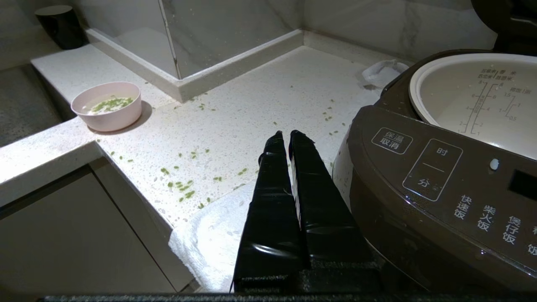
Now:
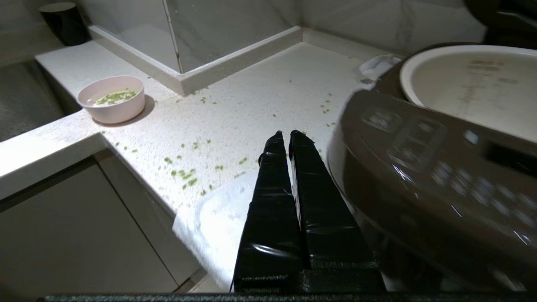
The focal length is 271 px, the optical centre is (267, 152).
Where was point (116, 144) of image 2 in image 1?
[111, 153]
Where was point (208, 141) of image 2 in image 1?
[206, 150]
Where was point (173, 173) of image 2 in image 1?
[169, 184]
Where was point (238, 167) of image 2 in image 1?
[237, 178]
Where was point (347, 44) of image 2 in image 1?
[349, 48]
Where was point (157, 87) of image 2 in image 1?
[155, 93]
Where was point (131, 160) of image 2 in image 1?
[127, 171]
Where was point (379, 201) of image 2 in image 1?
[391, 234]
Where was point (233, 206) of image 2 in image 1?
[232, 221]
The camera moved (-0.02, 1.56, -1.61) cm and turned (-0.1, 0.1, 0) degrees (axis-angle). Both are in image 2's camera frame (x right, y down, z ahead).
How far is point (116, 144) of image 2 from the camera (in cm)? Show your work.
Match in image 1: (111, 153)
Lens distortion: small
With the camera's turn undone = (111, 153) rotated by (0.1, -0.1, 0) degrees = (110, 153)
Parallax in y = 153 - 144 = 9 px, too small to triangulate
Estimated depth: about 48.0 cm
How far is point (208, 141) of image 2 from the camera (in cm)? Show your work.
Match in image 1: (206, 150)
Lens distortion: small
With the camera's turn undone = (206, 150) rotated by (0.1, -0.1, 0) degrees = (206, 150)
Parallax in y = 150 - 141 = 9 px, too small to triangulate
Estimated depth: about 48.2 cm
